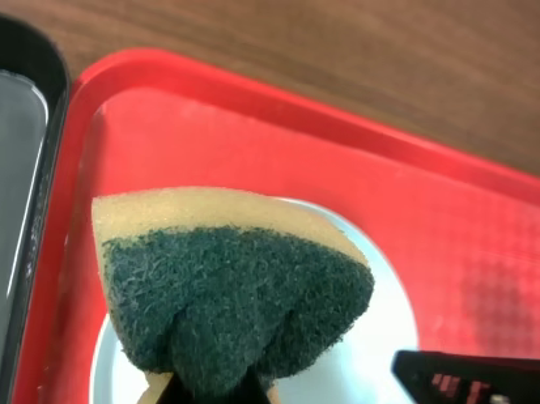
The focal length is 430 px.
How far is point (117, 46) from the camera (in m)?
0.224
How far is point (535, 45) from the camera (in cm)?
35.3
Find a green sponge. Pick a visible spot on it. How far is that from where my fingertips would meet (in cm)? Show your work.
Where the fingertips would meet: at (212, 386), depth ≈ 9.5 cm
Green sponge: at (237, 281), depth ≈ 8.0 cm
Ahead = object depth − fingertip depth = 8.0 − 9.5 = -1.5 cm
Right of the fingertips ≈ 0.5 cm
Down from the fingertips ≈ -2.5 cm
Straight-line distance = √(ahead² + right² + down²) = √((-1.5)² + 0.5² + (-2.5)²) = 3.0 cm
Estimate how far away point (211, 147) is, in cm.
23.6
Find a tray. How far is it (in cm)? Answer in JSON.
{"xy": [472, 226], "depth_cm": 30.6}
